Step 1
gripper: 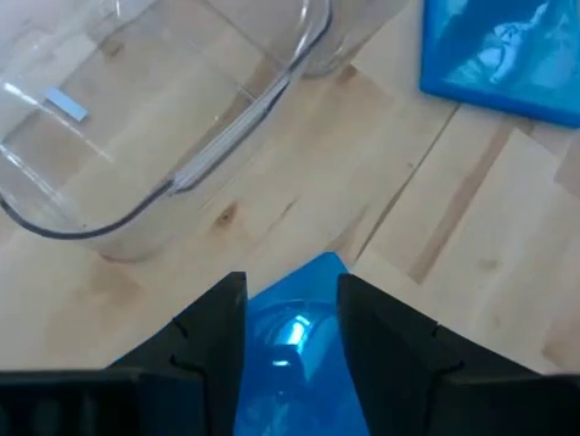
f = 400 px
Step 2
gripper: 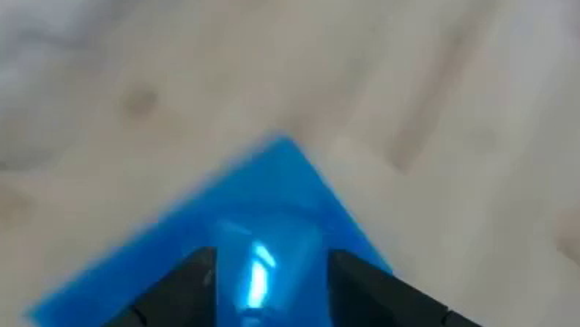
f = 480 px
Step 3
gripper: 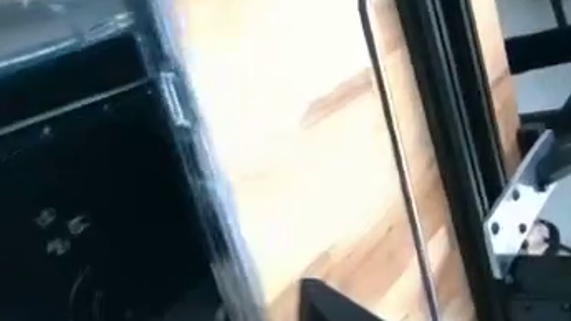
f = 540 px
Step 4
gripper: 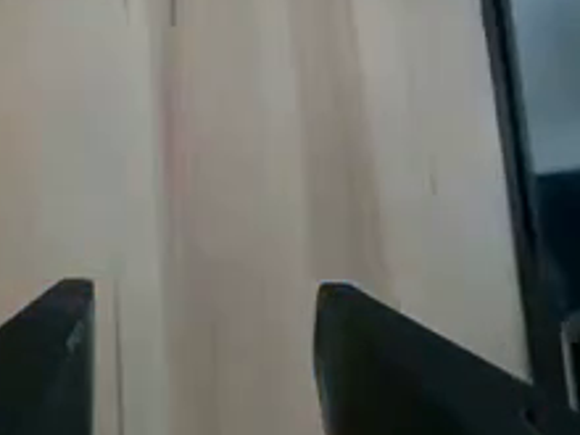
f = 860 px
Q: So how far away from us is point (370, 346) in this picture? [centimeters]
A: 9.1
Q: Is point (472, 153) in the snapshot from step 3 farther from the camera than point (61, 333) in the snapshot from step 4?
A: yes
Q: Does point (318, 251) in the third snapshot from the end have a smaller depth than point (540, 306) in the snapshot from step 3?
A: yes
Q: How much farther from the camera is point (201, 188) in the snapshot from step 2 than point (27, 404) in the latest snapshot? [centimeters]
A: 15.2
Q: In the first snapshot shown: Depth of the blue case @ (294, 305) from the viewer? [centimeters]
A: 24.0
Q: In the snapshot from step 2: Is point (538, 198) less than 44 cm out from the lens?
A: yes
